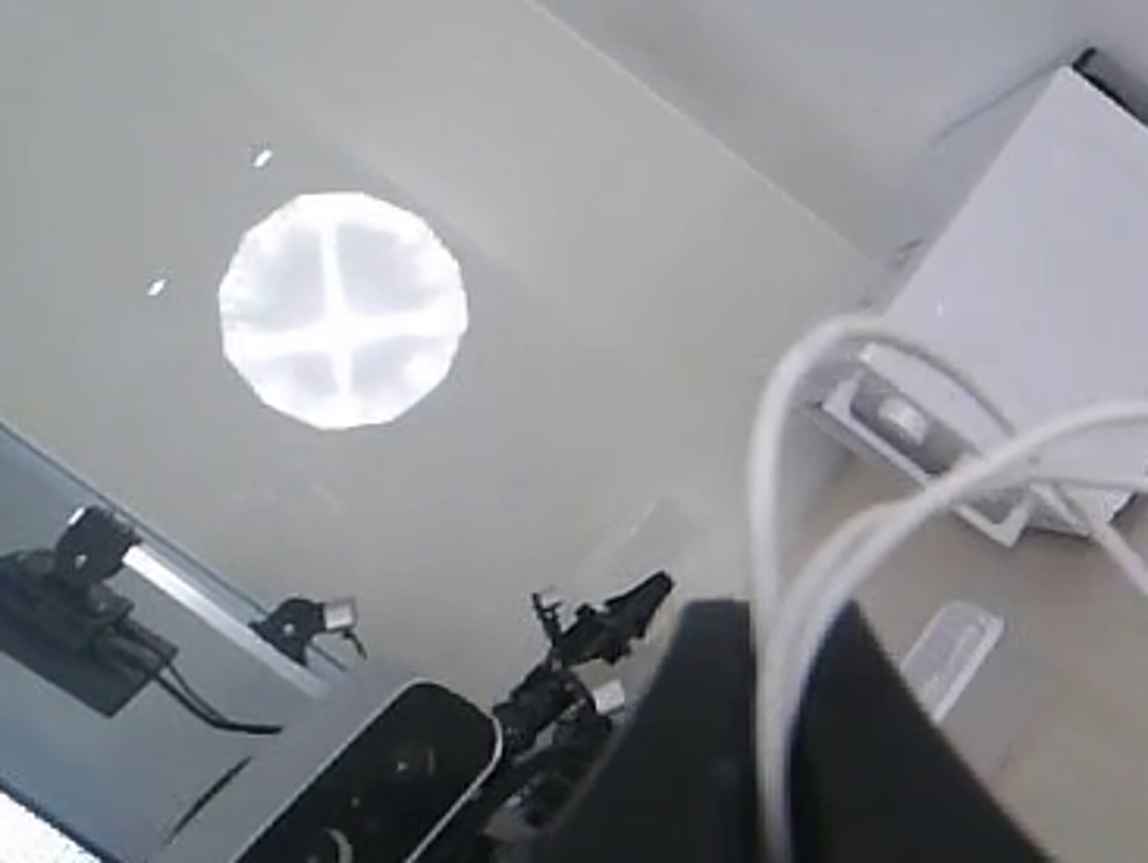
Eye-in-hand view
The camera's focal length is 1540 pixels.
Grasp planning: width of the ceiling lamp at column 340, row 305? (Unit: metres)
0.3 m.
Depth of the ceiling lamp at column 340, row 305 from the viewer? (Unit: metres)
2.2 m.
